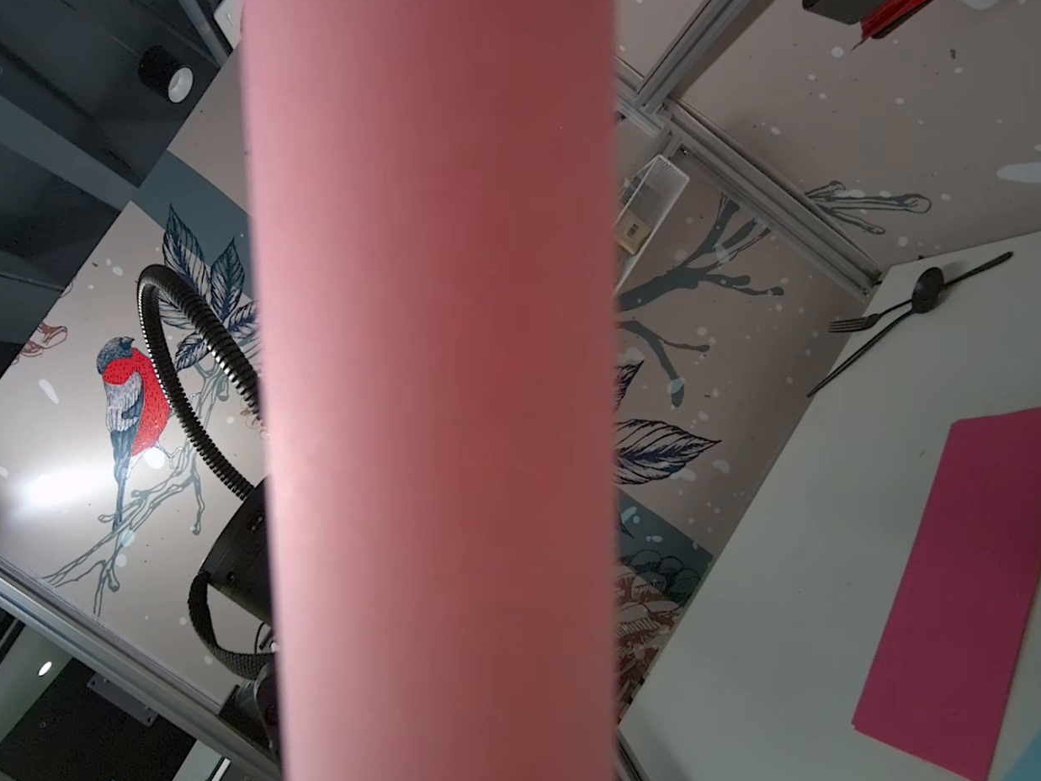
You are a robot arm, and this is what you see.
- how long the magenta sheet is? Reply in plain English.
- I make the magenta sheet about 295 mm.
